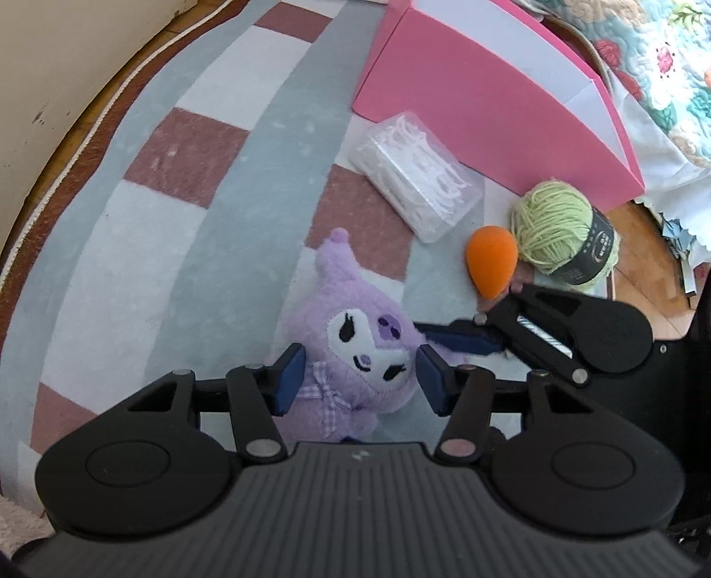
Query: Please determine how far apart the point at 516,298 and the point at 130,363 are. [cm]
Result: Approximately 21 centimetres
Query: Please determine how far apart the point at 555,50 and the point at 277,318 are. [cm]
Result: Approximately 44 centimetres
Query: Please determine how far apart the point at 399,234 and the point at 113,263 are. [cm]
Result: Approximately 19 centimetres
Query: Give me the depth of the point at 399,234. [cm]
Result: Approximately 23 centimetres
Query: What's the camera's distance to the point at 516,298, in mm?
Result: Approximately 169 millimetres
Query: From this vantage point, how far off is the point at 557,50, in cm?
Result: Approximately 29 centimetres
